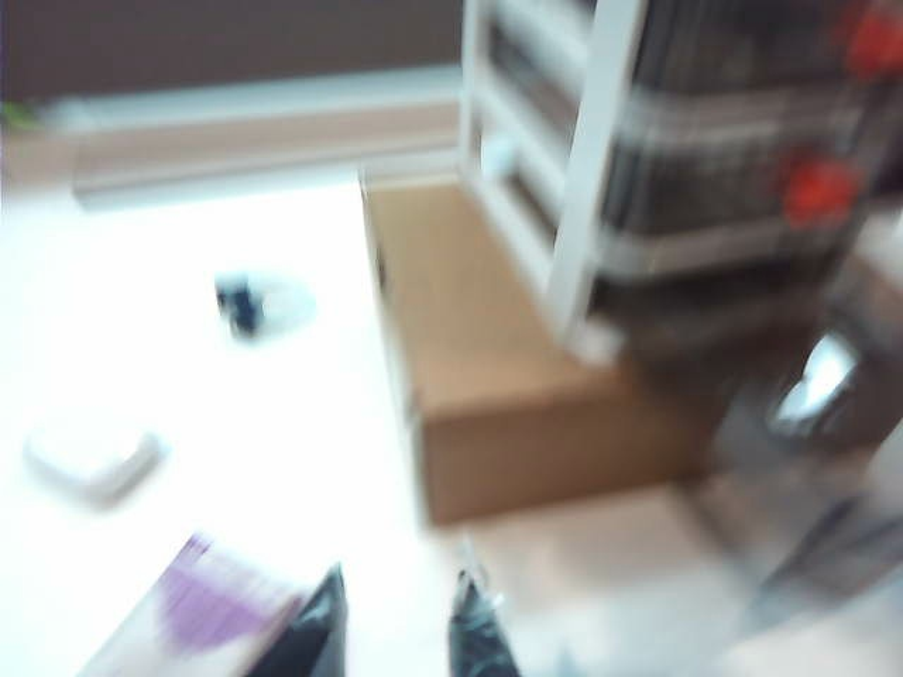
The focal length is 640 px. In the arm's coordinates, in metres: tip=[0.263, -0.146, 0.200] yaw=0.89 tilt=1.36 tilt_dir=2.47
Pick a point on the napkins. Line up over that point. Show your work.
Napkins: at (196, 608)
Going straight down, the gripper lands: below the picture
Offset right in the picture ≈ -0.086 m
Offset up in the picture ≈ 0.063 m
Picture right, in the arm's axes = (cos(yaw), sin(yaw)) = (cos(0.89), sin(0.89)) = (0.629, 0.777)
Picture up, in the arm's axes = (-sin(yaw), cos(yaw)) = (-0.777, 0.629)
Move = offset right · picture right + offset up · picture up = -0.086 · (0.629, 0.777) + 0.063 · (-0.777, 0.629) = (-0.103, -0.027) m
Target = tip + move = (0.263, -0.146) + (-0.103, -0.027) = (0.160, -0.173) m
Distance to move = √((-0.103)² + (-0.027)²) = 0.106 m
Lined up before moving (within 0.02 m)? 0.106 ≥ 0.02, so no
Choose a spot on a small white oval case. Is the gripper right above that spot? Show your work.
Small white oval case: at (92, 453)
Going straight down, the gripper lands: below the picture
Offset right in the picture ≈ -0.162 m
Offset up in the picture ≈ 0.139 m
Picture right, in the arm's axes = (cos(yaw), sin(yaw)) = (cos(0.89), sin(0.89)) = (0.629, 0.777)
Picture up, in the arm's axes = (-sin(yaw), cos(yaw)) = (-0.777, 0.629)
Move = offset right · picture right + offset up · picture up = -0.162 · (0.629, 0.777) + 0.139 · (-0.777, 0.629) = (-0.210, -0.038) m
Target = tip + move = (0.263, -0.146) + (-0.210, -0.038) = (0.053, -0.184) m
Distance to move = √((-0.210)² + (-0.038)²) = 0.213 m
Lined up (within 0.02 m)? 0.213 ≥ 0.02, so no
